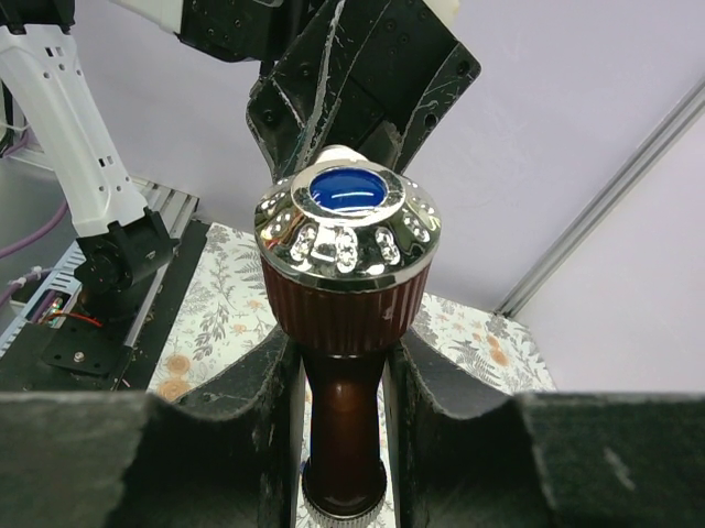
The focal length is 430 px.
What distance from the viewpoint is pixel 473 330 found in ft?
2.828

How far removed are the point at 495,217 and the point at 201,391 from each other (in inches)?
33.78

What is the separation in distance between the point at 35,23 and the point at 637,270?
0.892 metres

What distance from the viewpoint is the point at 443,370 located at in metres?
0.090

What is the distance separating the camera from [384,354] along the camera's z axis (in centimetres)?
10.7

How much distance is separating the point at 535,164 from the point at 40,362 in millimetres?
813

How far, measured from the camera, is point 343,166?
3.52 inches

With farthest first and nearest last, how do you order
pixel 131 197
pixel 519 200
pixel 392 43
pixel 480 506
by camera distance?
pixel 519 200 > pixel 131 197 > pixel 392 43 > pixel 480 506

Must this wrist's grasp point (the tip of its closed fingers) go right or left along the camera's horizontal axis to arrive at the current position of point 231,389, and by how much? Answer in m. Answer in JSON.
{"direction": "left", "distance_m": 0.020}

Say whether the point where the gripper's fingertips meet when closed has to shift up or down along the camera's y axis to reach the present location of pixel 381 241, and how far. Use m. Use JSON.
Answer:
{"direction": "up", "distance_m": 0.022}

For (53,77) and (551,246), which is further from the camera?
(551,246)

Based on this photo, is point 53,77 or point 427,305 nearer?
point 53,77

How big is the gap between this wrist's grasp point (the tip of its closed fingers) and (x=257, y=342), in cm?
49.0

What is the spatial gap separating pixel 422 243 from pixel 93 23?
2.467ft

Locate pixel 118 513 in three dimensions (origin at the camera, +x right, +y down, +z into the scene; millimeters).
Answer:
(-18, 19, 33)

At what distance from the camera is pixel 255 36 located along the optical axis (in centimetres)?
28.9

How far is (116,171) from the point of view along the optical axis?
0.446m

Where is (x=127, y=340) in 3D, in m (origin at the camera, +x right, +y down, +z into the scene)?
(-0.275, 0.092, 0.528)

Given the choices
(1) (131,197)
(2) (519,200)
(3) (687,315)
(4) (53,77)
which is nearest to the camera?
(4) (53,77)

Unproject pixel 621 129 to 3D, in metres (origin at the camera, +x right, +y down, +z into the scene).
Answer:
(0.482, -0.243, 0.760)

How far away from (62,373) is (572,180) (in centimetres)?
86.7

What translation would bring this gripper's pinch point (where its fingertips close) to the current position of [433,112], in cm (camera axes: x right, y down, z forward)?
(4.5, -9.7, 7.3)

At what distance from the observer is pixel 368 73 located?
0.675 ft

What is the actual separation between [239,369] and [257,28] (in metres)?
0.267

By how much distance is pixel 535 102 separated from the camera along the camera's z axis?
72.5cm

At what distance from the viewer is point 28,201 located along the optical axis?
624 mm

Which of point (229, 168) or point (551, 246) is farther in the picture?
point (551, 246)
